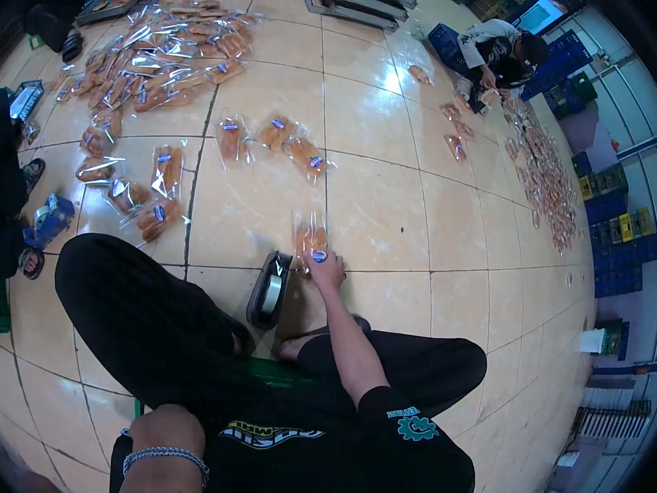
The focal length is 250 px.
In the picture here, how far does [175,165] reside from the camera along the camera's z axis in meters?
0.598

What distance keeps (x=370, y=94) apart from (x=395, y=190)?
46.4 cm

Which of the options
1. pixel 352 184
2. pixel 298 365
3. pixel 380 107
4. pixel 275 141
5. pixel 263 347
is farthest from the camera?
pixel 380 107

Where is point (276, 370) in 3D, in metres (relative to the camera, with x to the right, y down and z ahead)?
(-0.130, 0.321, 0.584)

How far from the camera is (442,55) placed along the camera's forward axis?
1.274 m

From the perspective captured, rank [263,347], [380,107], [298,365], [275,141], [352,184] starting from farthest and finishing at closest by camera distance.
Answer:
[380,107]
[352,184]
[275,141]
[263,347]
[298,365]

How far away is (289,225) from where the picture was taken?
0.726m

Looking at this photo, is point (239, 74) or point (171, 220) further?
point (239, 74)

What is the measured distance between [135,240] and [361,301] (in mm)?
692

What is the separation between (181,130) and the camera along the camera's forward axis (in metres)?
0.636

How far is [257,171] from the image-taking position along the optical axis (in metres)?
0.704

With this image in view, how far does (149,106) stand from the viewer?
581mm

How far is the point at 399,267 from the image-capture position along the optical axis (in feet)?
2.740

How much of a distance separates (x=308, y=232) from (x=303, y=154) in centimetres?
25.2

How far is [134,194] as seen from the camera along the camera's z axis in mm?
549

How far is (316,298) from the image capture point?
0.715 metres

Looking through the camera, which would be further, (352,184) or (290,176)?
(352,184)

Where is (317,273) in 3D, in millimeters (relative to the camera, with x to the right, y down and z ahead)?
(-27, 68, 646)

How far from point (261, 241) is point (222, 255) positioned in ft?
0.385

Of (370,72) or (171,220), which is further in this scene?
(370,72)

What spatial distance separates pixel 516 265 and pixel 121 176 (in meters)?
1.799

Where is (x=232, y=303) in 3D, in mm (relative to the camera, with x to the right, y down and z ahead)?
(-256, 154, 628)

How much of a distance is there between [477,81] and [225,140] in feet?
4.973
